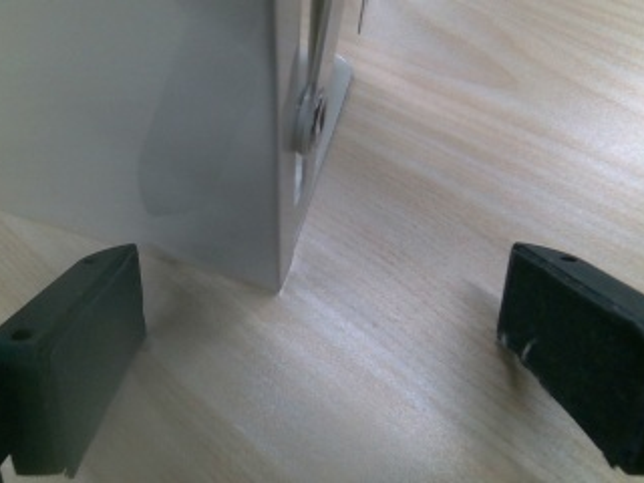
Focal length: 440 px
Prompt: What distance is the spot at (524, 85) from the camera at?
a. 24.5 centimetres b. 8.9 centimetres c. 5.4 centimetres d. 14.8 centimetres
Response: d

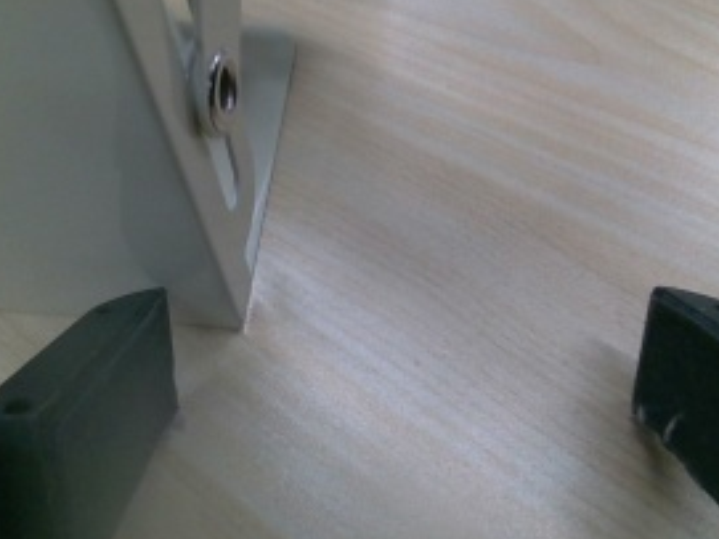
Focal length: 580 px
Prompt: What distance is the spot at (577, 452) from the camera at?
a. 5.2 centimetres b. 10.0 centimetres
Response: b

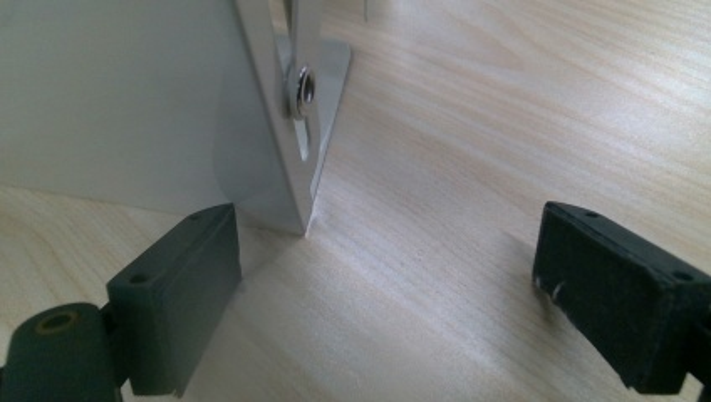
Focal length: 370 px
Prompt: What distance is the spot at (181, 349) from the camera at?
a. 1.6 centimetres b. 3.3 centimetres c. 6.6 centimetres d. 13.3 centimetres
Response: c

